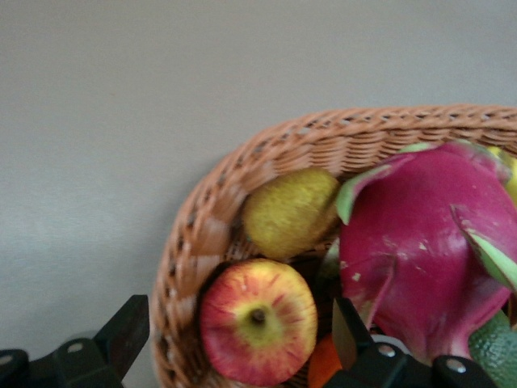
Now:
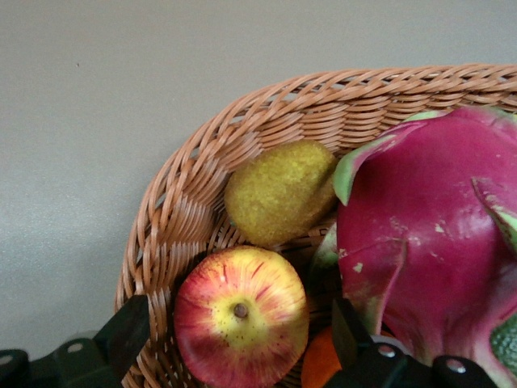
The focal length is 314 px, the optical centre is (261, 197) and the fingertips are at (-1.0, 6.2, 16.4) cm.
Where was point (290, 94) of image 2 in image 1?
[304, 128]
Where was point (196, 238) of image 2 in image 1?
[218, 251]
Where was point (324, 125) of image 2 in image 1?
[331, 154]
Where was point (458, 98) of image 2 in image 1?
[447, 132]
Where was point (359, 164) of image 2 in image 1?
[358, 190]
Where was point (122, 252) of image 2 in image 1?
[151, 262]
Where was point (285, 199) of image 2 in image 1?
[296, 220]
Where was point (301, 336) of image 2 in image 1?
[311, 338]
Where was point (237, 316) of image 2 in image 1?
[256, 320]
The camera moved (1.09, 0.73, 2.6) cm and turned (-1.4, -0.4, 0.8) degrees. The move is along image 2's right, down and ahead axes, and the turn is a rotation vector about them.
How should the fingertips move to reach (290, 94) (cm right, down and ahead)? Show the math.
Same point in image 1: (304, 128)
Lens distortion: small
Without the rotation = (304, 128) rotated by (1.4, 0.4, -0.8) degrees = (305, 119)
Disparity in y = 119 - 94 = 25 px
Pixels from centre = 119 - 197 = -78 px
Depth = (focal length × move down - pixels from centre × move ahead) / disparity = (314 × 0.73 - (-78) × 2.6) / 25 = (229.22 - (-202.8)) / 25 = 432.02 / 25 = 17.3 cm
Right of the camera = (x - centre x) × depth / focal length = (290 - 261) × 17.3 / 314 = 1.6 cm
Down from the camera = (y - centre y) × depth / focal length = (94 - 197) × 17.3 / 314 = -5.7 cm
Offset = (right, down, depth) - fingertips = (1.6, -5.7, 17.3) - (-1.0, 6.2, 16.4) = (2.6, -11.9, 0.9) cm
Would the fingertips close on that exact spot? no
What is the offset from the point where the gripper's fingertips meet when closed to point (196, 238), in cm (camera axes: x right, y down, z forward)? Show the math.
Same point in image 1: (218, 251)
Lens distortion: small
Without the rotation = (218, 251) rotated by (1.4, 0.4, -0.8) degrees = (221, 244)
Disparity in x = 221 - 196 = 25 px
Pixels from centre = 221 - 261 = -40 px
Depth = (focal length × move right - pixels from centre × move ahead) / disparity = (314 × 1.09 - (-40) × 2.6) / 25 = (342.26 - (-104)) / 25 = 446.26 / 25 = 17.9 cm
Right of the camera = (x - centre x) × depth / focal length = (196 - 261) × 17.9 / 314 = -3.7 cm
Down from the camera = (y - centre y) × depth / focal length = (238 - 197) × 17.9 / 314 = 2.3 cm
Offset = (right, down, depth) - fingertips = (-3.7, 2.3, 17.9) - (-1.0, 6.2, 16.4) = (-2.7, -3.9, 1.5) cm
Would the fingertips close on that exact spot? no
